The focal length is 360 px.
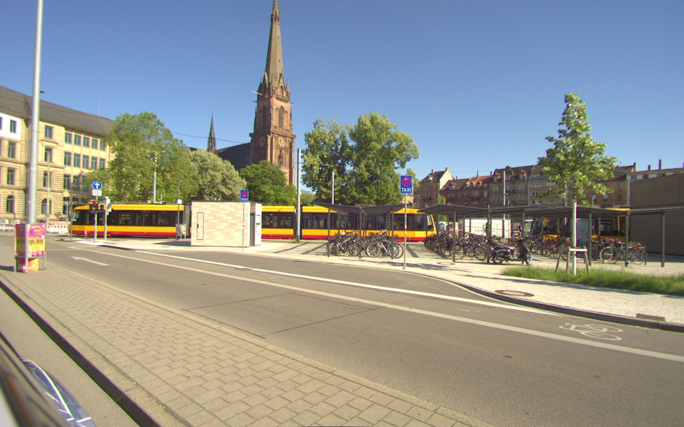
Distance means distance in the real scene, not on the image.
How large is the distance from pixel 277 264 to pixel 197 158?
65.1 meters

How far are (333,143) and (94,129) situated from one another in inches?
2053

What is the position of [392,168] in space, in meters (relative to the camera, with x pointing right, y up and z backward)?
(9.04, 7.00, -58.16)

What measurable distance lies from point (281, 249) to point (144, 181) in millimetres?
47051

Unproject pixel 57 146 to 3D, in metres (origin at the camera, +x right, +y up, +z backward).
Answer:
(-52.32, 12.04, -66.57)

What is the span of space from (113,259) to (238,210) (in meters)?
8.05

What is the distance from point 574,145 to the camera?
11.2 meters

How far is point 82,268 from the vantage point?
11.6 meters

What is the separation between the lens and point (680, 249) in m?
20.1

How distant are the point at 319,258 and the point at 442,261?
571 cm

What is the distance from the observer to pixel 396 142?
62242 mm

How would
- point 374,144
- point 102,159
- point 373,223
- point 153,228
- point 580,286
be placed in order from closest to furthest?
point 580,286 < point 373,223 < point 153,228 < point 374,144 < point 102,159

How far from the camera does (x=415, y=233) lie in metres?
32.2

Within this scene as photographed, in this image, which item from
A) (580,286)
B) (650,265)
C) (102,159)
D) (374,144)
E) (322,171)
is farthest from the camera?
(102,159)

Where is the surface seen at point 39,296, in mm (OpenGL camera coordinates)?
(-5337, -1476, -6382)

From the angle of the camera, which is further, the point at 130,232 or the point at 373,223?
the point at 130,232

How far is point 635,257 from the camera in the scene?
641 inches

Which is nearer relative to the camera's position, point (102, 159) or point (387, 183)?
point (387, 183)

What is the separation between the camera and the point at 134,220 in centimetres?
3705

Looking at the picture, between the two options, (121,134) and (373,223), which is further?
(121,134)

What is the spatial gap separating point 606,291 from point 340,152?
60129 millimetres

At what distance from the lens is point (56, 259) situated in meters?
14.3

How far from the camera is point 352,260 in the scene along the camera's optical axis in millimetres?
16123
